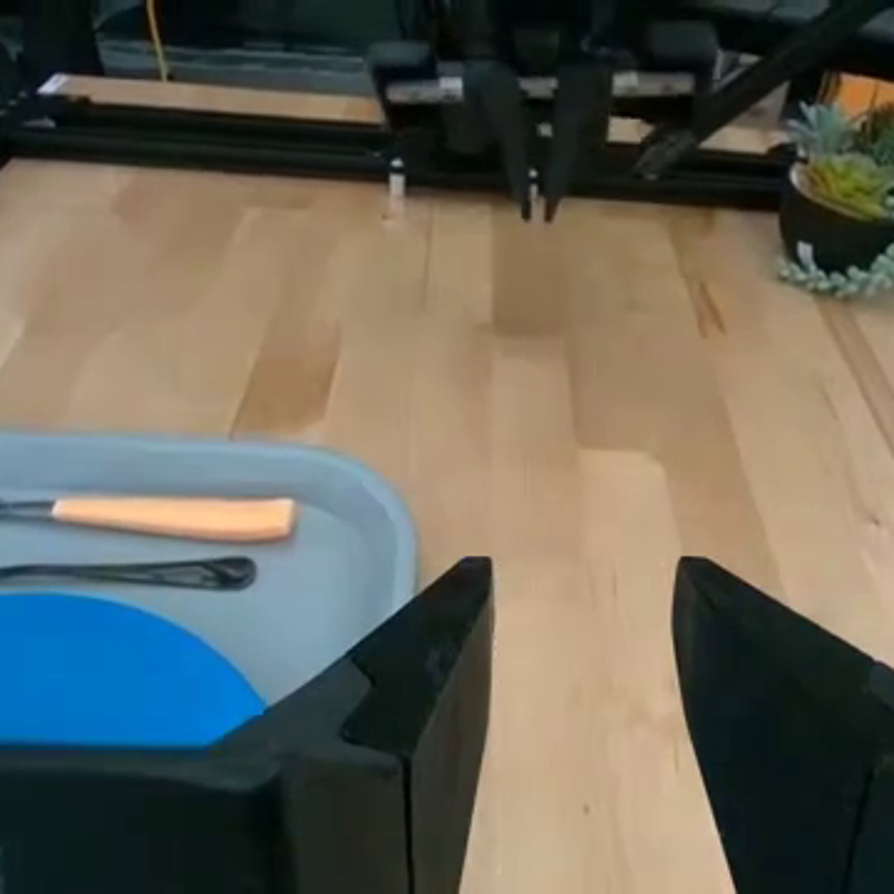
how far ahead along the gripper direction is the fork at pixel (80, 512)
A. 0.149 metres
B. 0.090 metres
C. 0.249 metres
C. 0.249 metres
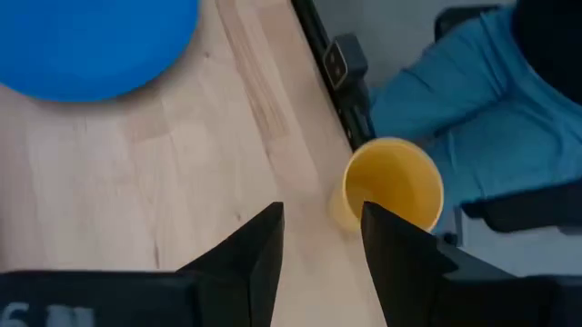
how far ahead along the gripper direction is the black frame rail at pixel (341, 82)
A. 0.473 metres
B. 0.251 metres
B. 0.251 metres
